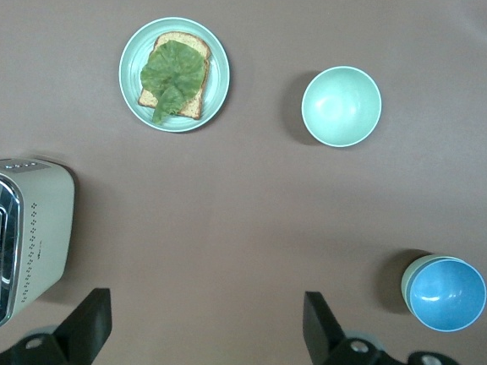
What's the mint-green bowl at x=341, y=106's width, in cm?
13.2 centimeters
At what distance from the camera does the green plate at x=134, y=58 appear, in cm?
59.6 centimeters
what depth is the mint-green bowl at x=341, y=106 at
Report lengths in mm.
596 millimeters
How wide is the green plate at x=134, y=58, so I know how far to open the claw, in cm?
19.9 centimeters
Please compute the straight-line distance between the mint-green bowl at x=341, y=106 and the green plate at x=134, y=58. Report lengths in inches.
15.2 inches
